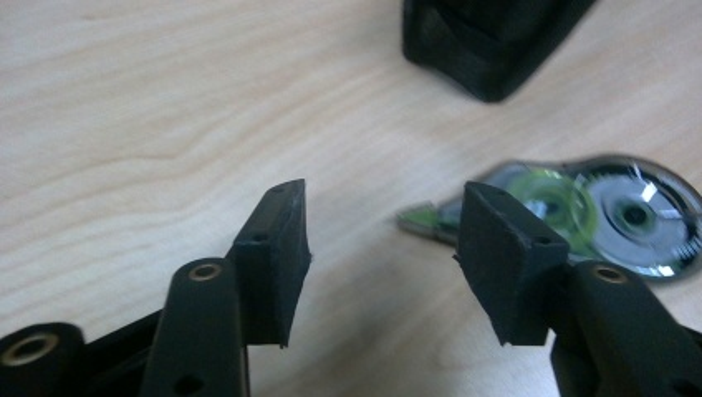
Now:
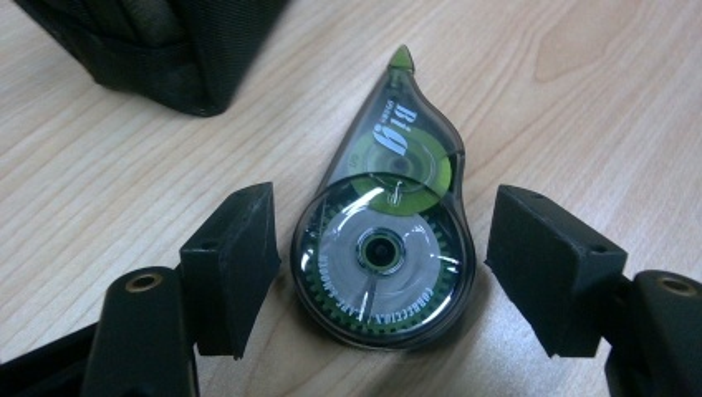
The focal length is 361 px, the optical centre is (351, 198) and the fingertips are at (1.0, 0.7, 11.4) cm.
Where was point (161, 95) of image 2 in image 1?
[463, 75]
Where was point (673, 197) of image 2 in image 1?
out of view
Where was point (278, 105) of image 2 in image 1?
[546, 107]
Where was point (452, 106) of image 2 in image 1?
out of view
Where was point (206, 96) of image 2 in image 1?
[498, 84]
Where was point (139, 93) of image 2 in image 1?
[440, 69]
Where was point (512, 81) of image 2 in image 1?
out of view
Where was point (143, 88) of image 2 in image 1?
[450, 66]
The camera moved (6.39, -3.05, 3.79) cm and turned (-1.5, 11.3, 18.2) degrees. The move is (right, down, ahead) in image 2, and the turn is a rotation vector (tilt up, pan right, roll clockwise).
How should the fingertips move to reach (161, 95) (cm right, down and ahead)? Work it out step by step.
Match in image 1: (463, 75)
Lens distortion: small
Corrected for the turn = (463, 75) rotated by (1.5, -11.3, -18.2) degrees = (346, 51)
Disparity in x = 346 - 161 = 185 px
Pixels from centre = 346 - 351 = -5 px
Depth = (focal length * move right - pixels from centre * move ahead) / disparity = (361 * 6.39 - (-5) * 3.79) / 185 = (2306.79 - (-18.95)) / 185 = 2325.74 / 185 = 12.6 cm
Right of the camera = (x - centre x) * depth / focal length = (161 - 351) * 12.6 / 361 = -6.6 cm
Down from the camera = (y - centre y) * depth / focal length = (95 - 198) * 12.6 / 361 = -3.6 cm
From the fingertips = (right, down, depth) - fingertips = (-6.6, -3.6, 12.6) - (1.0, 0.7, 11.4) = (-7.6, -4.3, 1.2) cm
If I closed now, would that point be between the fingertips? no
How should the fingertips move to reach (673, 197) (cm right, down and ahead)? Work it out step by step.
Match in image 1: out of view, so can't triangulate
Depth by eye ≈ 12.0 cm
Right of the camera = (x - centre x) * depth / focal length = (673 - 351) * 12.0 / 361 = 10.7 cm
Down from the camera = (y - centre y) * depth / focal length = (197 - 198) * 12.0 / 361 = 0.0 cm
From the fingertips = (right, down, depth) - fingertips = (10.7, 0.0, 12.0) - (1.0, 0.7, 11.4) = (9.7, -0.7, 0.6) cm
If I closed now, would that point be between the fingertips? no
